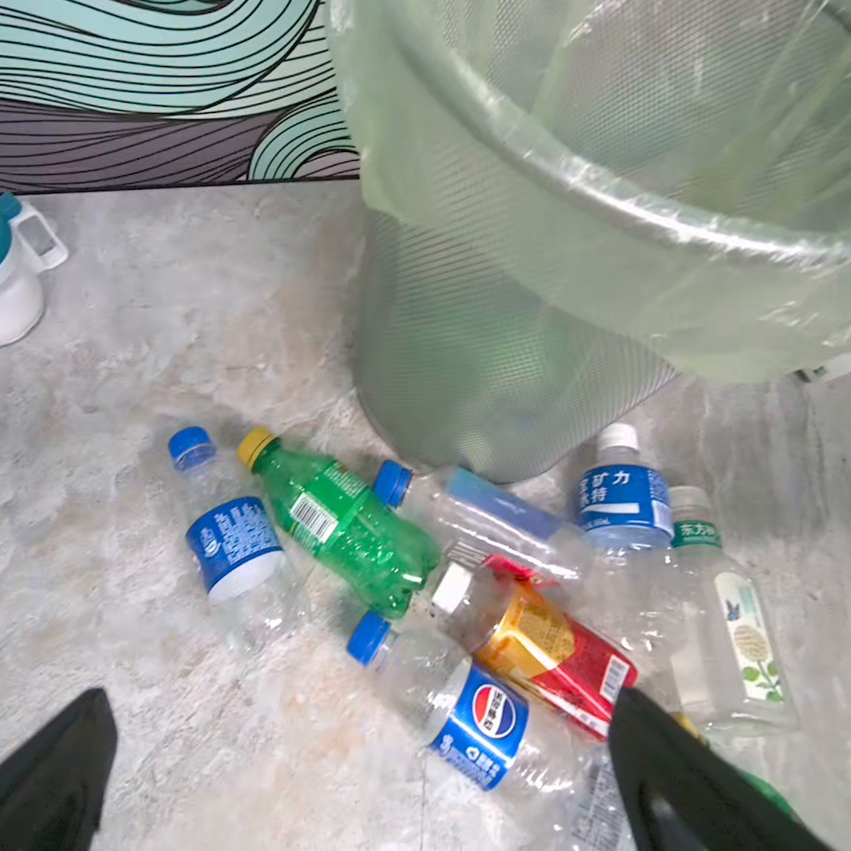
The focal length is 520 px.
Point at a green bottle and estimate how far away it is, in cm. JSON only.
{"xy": [329, 510], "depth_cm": 34.4}
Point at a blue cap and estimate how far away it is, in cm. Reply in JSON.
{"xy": [365, 641], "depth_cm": 33.2}
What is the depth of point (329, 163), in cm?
58.3
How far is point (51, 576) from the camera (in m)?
0.357
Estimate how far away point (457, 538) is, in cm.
36.5
